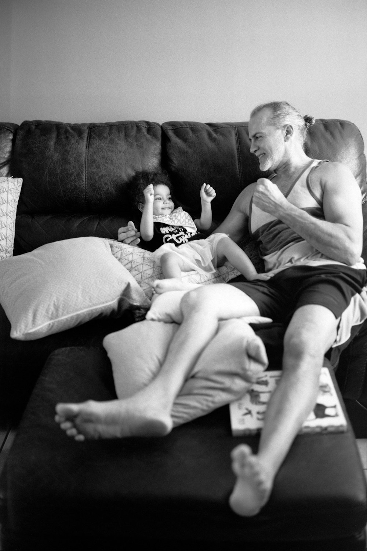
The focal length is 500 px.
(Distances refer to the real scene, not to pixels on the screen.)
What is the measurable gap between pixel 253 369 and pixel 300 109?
5.95 feet

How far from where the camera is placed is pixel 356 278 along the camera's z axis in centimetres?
158

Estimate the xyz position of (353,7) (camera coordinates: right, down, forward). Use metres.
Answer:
(0.85, -1.34, 2.49)

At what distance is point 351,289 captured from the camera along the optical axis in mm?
1536

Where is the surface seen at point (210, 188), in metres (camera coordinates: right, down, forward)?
(0.12, -0.37, 2.12)

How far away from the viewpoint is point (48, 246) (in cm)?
185

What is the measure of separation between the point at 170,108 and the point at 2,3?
986 mm

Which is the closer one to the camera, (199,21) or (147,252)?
(147,252)

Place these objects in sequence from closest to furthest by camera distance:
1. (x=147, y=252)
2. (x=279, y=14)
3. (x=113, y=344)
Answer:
(x=113, y=344), (x=147, y=252), (x=279, y=14)

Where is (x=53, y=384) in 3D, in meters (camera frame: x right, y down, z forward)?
(-0.35, 0.29, 1.33)

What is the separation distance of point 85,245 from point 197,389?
0.83 meters

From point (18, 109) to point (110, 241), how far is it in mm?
1084

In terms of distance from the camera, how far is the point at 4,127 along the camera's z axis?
2.26 meters

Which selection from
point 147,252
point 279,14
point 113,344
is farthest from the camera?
point 279,14

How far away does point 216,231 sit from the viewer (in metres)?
2.09

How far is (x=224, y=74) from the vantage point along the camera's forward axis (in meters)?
2.55

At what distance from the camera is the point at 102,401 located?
4.05ft

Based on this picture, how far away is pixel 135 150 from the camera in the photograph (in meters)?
2.20

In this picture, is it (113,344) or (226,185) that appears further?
(226,185)

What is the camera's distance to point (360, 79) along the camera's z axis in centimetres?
255

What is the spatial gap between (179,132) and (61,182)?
0.57 meters

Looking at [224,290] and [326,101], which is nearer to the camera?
[224,290]

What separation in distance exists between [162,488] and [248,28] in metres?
2.28
